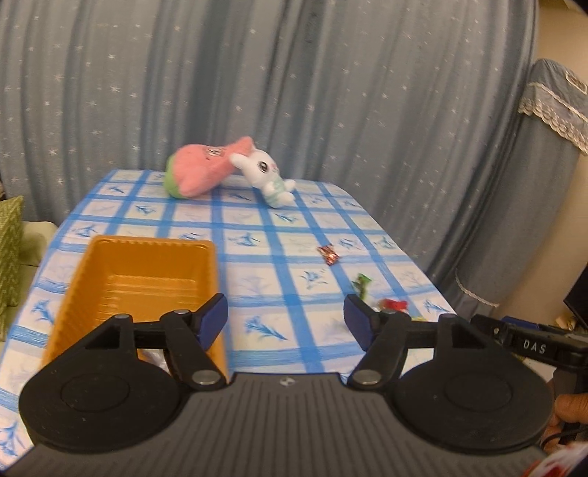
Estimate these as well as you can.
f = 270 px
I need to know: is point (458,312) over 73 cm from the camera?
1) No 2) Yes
2) Yes
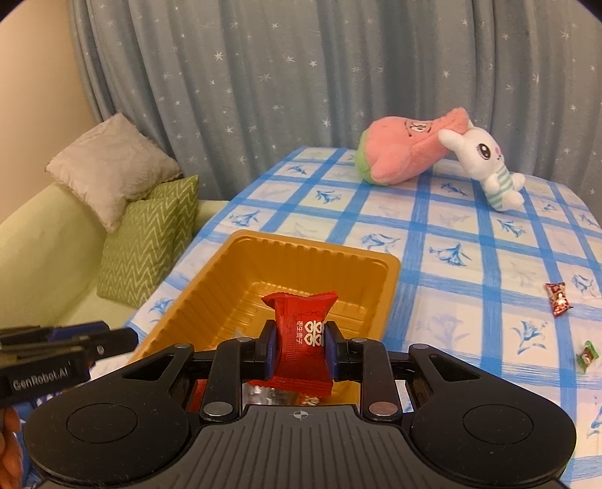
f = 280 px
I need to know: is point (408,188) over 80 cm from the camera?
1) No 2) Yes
1) No
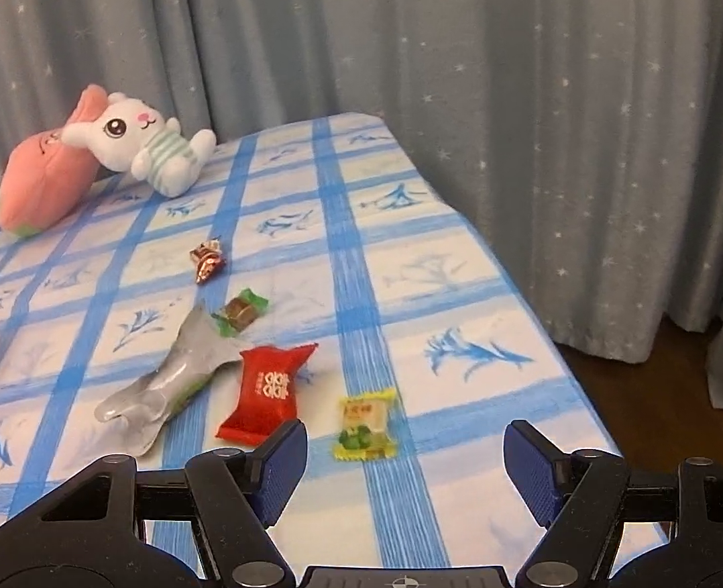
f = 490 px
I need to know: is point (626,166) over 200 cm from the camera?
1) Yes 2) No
2) No
